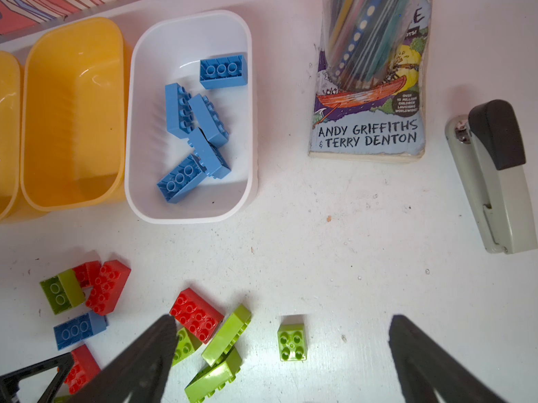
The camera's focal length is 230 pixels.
Suppose a caption reads 'the stapler appears on the right side of the blue lego at (223,72)'. Is the caption in error? No.
Using the usual image convention with the origin at the top-left corner, which has a smaller row index: the stapler or the green lego at (234,326)? The stapler.
If the box drawn around the stapler is expanded until it covers the blue lego at (223,72) too, which vertical edge of the box stays where it was, the left or right one? Right.
In an image editor, if I drag the gripper horizontally until it overlaps the green lego at (234,326), which direction, left or right, do I drag? Left.
With 12 o'clock as straight ahead, which is closer to the direction of the white container at (182,40) for a viewer in front of the camera looking back at it: 9 o'clock or 3 o'clock? 3 o'clock.
